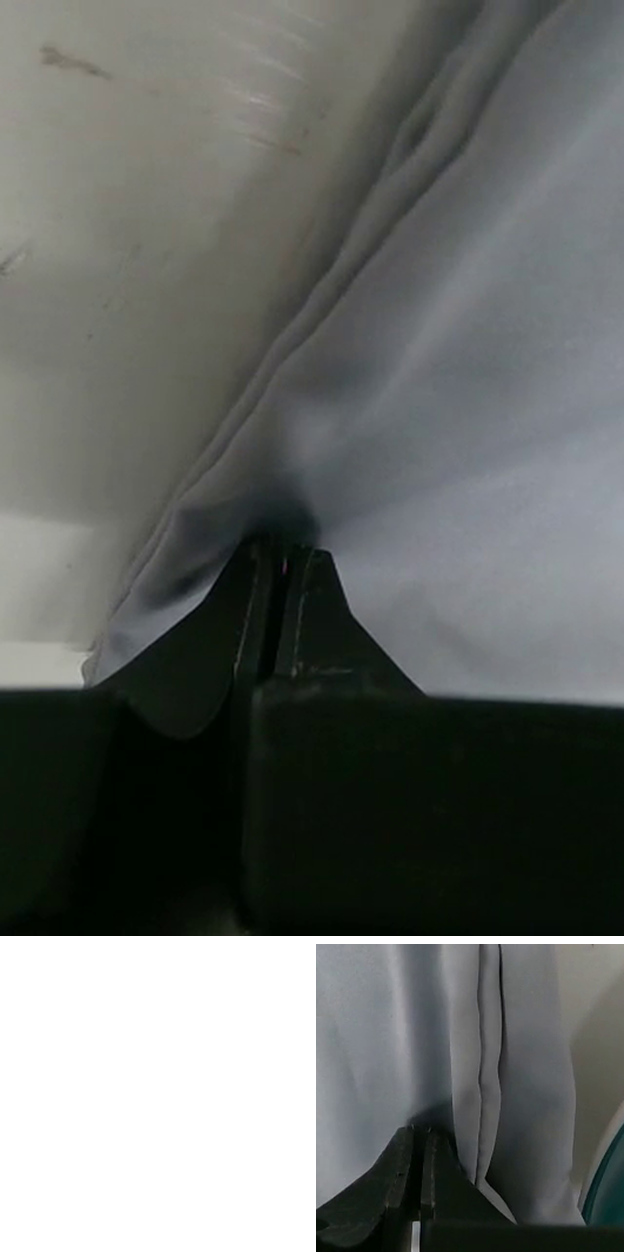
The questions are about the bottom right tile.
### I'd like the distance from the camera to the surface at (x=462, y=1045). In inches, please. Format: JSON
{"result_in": 4.9}

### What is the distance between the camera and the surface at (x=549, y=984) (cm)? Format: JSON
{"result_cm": 11.8}

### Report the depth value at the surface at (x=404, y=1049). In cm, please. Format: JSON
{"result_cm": 12.9}

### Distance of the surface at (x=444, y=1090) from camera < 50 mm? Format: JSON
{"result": false}

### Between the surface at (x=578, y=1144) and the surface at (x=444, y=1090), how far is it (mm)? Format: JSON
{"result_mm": 43}

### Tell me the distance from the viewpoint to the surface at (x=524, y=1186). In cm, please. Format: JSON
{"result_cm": 14.3}

